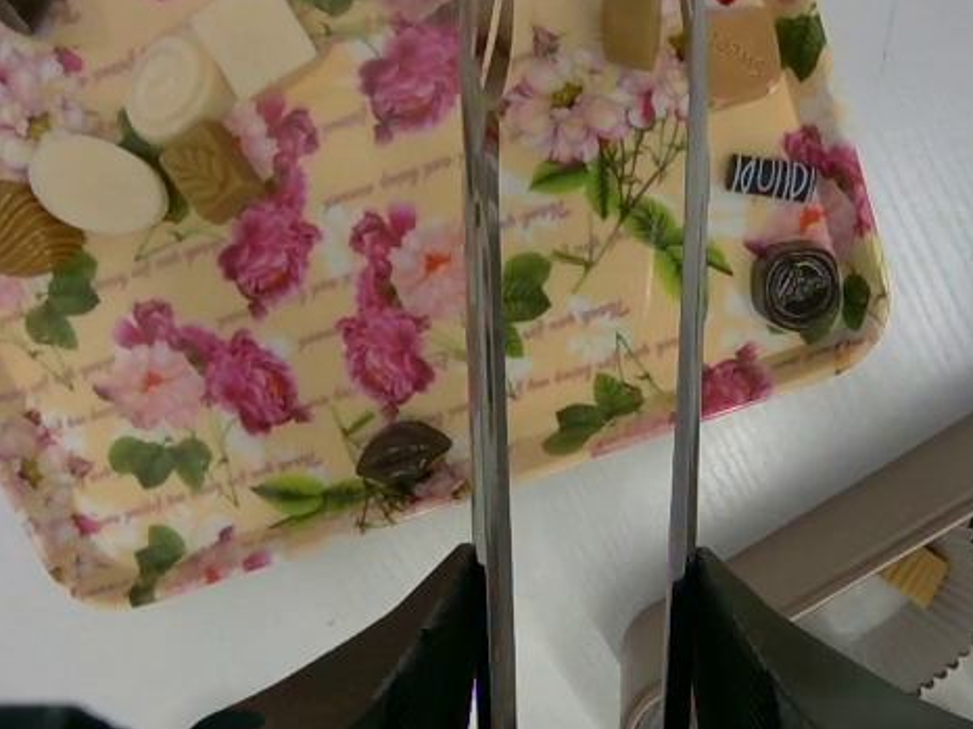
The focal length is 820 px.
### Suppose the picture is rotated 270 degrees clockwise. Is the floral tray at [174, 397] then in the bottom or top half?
bottom

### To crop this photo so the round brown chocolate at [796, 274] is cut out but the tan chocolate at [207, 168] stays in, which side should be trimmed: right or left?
right

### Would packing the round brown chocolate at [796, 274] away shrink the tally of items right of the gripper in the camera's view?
yes

